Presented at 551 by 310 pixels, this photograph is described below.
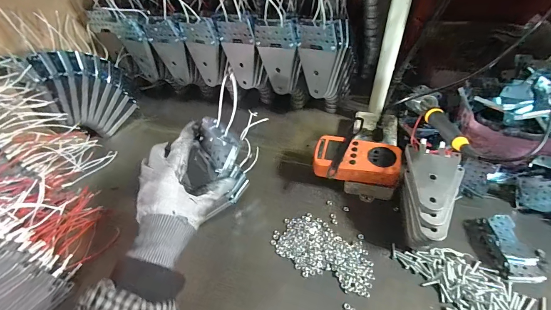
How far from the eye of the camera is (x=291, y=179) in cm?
51.2

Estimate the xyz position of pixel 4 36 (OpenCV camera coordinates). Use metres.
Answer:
(-0.436, -0.190, 0.469)

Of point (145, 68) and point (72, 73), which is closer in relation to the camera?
point (72, 73)

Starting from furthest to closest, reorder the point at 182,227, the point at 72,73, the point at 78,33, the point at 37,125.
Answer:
the point at 78,33
the point at 72,73
the point at 37,125
the point at 182,227

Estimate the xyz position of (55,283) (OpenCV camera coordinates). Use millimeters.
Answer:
(-302, 177, 399)

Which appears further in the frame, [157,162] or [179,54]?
[179,54]

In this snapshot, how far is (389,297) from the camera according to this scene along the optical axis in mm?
374

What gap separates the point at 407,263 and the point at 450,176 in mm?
131

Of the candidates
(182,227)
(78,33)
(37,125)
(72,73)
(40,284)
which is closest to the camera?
(182,227)

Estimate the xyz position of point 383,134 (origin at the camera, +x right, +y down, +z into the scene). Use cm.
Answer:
(19.6, -3.7, 52.8)

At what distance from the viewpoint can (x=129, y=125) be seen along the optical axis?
66.0 cm

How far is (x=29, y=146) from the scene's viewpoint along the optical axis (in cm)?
46.4

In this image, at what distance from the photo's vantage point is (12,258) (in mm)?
332

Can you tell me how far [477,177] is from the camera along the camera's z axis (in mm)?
477

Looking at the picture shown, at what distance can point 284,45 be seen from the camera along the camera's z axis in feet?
1.597

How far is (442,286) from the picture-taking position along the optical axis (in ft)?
1.231

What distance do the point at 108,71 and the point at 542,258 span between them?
2.596 ft

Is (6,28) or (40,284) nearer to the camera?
(40,284)

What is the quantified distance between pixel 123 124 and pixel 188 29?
0.890 ft

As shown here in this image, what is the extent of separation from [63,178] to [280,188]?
1.314 feet

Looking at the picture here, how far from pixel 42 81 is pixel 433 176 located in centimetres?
60.7

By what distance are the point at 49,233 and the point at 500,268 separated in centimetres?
60.9

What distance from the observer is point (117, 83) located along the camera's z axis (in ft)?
2.008
